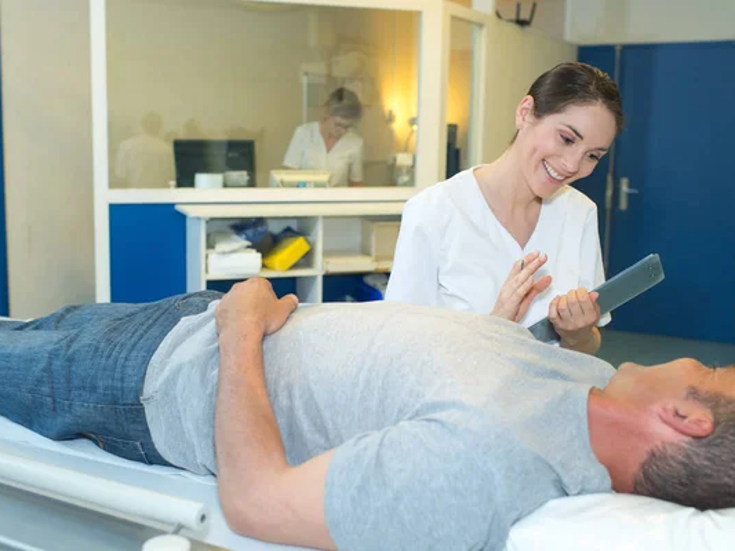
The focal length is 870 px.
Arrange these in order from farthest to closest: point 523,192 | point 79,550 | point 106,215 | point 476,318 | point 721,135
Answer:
point 721,135
point 106,215
point 523,192
point 476,318
point 79,550

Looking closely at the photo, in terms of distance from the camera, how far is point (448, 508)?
1.09 m

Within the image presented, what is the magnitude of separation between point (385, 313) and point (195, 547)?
481mm

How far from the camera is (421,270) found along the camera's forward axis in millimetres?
1877

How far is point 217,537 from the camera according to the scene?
123cm

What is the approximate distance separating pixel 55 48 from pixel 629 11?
3500 millimetres

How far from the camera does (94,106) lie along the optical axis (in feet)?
11.9

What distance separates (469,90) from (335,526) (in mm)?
3628

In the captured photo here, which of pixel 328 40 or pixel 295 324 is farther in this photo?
pixel 328 40

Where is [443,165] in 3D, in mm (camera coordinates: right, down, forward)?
(376, -543, 4334)

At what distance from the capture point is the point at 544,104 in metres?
1.81

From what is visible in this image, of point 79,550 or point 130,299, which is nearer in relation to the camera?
point 79,550

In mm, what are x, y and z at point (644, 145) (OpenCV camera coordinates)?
(1765, -830, 5576)

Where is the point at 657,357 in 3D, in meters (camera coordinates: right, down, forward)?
(1.69, 0.48, 5.10)

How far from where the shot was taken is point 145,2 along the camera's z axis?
3.78m

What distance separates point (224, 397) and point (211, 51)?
300cm

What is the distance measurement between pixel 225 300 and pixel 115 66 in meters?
2.54

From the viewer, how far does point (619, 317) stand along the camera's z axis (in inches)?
231

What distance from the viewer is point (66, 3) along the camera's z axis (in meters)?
4.28

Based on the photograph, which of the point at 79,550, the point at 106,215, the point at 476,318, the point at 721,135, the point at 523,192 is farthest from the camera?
the point at 721,135

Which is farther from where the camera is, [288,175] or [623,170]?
[623,170]

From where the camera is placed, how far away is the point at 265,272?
3765mm

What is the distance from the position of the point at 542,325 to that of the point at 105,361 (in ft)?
2.86
